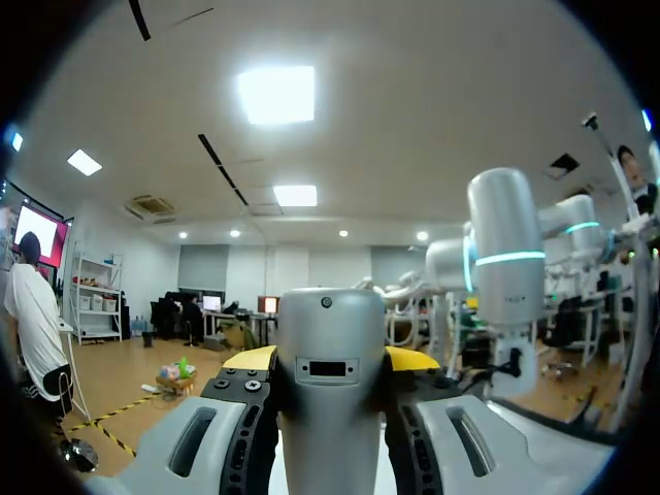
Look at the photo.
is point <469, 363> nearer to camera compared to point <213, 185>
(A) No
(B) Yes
B
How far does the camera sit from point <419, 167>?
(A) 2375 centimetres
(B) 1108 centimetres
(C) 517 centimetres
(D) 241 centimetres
D
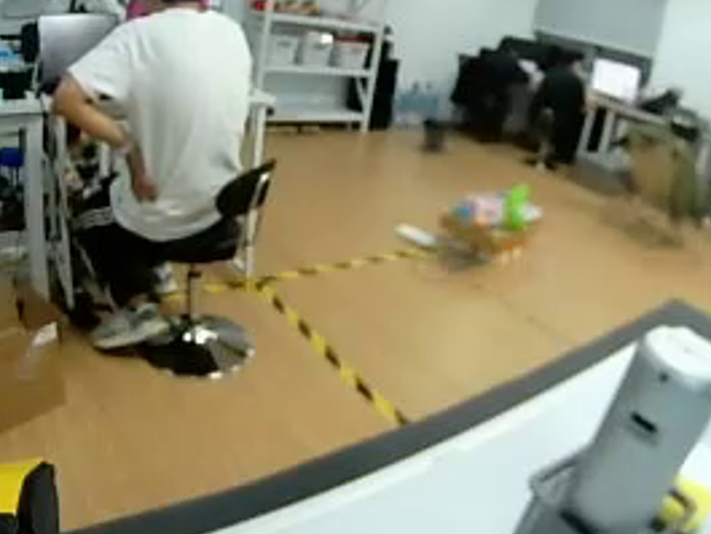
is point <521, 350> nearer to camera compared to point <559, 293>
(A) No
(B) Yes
B
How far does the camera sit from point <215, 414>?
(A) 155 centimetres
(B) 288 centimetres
A
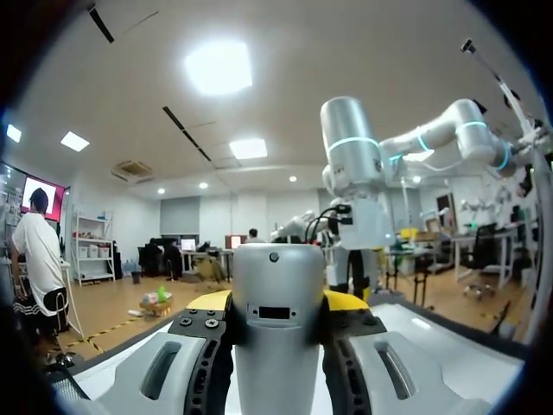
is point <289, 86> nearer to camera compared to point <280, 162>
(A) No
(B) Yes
B
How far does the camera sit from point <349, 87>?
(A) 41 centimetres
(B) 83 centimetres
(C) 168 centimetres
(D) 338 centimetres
C
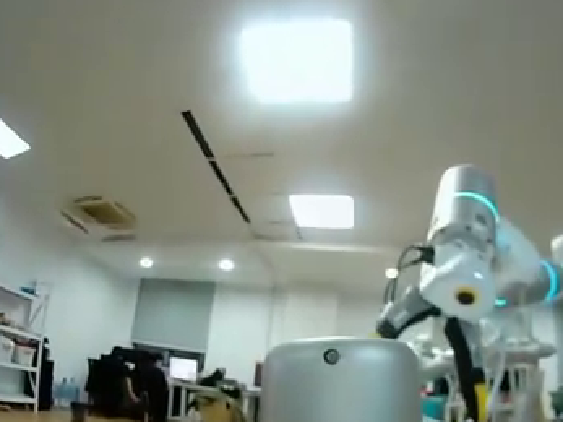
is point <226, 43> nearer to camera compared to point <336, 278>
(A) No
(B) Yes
B
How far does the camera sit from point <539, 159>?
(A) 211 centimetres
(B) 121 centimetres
A
